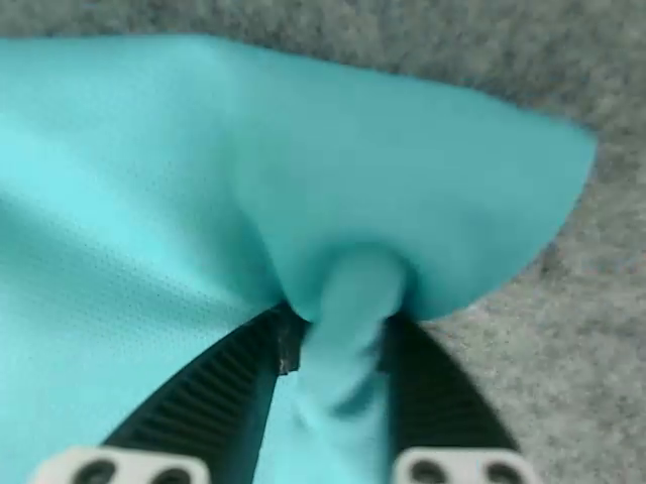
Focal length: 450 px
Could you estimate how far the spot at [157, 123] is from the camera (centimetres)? 12.0
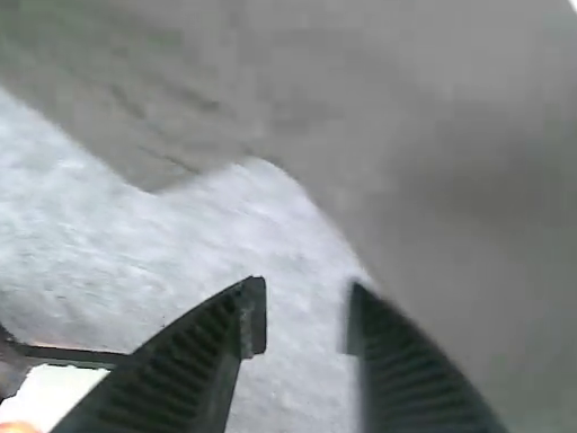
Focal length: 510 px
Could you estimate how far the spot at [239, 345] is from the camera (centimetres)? 11.6
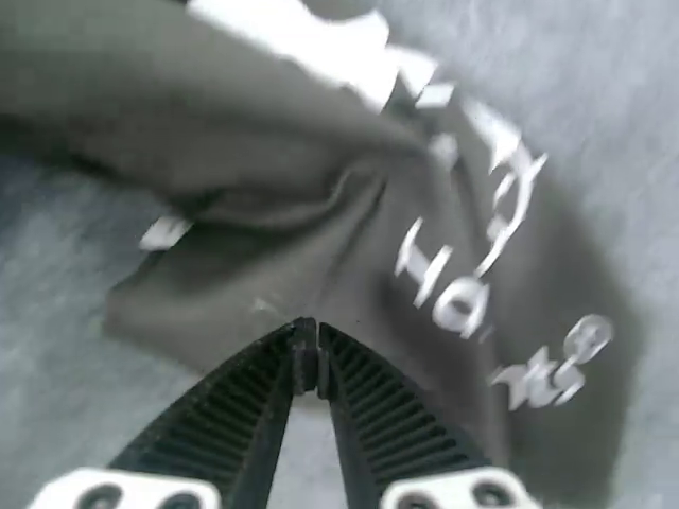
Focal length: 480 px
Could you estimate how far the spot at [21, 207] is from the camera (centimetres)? 16.3
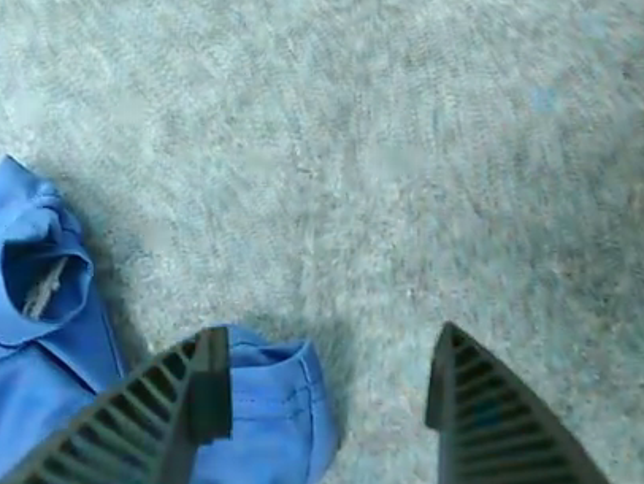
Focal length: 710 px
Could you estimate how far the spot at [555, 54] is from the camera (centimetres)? 26.2
